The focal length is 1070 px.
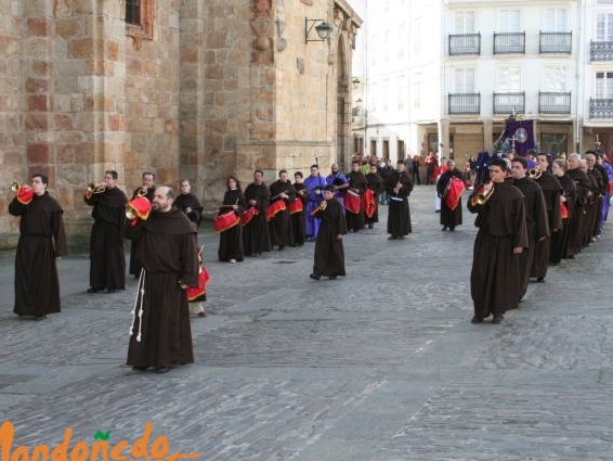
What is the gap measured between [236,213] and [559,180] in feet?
18.1

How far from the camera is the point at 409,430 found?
24.1ft

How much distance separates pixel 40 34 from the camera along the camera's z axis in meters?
18.5

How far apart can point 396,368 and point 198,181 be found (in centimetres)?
1547

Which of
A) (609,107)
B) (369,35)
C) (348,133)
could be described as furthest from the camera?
(369,35)

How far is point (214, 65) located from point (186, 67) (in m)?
0.66

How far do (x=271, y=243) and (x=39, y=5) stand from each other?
6.38 metres

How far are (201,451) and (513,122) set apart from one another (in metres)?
32.5

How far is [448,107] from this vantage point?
55521mm

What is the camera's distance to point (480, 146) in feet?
184

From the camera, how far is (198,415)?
7.91 m

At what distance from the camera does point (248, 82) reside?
24.3 m

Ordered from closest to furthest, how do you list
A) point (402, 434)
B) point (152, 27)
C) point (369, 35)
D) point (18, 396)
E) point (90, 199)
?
1. point (402, 434)
2. point (18, 396)
3. point (90, 199)
4. point (152, 27)
5. point (369, 35)

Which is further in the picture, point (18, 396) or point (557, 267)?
point (557, 267)

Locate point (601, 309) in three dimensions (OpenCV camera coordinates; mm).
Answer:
(3403, 912, 12361)

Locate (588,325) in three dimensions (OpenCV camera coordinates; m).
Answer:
(2.97, 1.00, 11.27)

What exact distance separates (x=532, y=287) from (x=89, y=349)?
6.51 meters

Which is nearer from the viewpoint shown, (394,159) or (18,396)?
(18,396)

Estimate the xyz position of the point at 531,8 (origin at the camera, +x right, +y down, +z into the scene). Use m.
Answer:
(11.49, -11.35, 54.71)

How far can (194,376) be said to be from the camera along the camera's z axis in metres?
9.31

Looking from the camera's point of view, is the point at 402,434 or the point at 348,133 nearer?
the point at 402,434

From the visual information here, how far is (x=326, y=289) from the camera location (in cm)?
1497

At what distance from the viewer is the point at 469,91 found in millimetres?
55274
